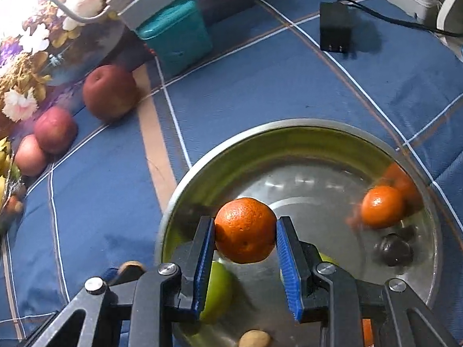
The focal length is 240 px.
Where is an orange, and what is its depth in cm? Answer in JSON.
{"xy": [244, 222], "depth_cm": 11.8}
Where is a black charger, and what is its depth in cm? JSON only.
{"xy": [335, 20], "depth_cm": 23.7}
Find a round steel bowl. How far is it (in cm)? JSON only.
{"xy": [313, 170], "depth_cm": 21.4}
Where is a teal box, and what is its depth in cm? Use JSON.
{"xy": [176, 34], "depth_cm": 26.3}
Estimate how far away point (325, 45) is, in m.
0.261
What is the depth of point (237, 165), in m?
0.219
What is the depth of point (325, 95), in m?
0.245
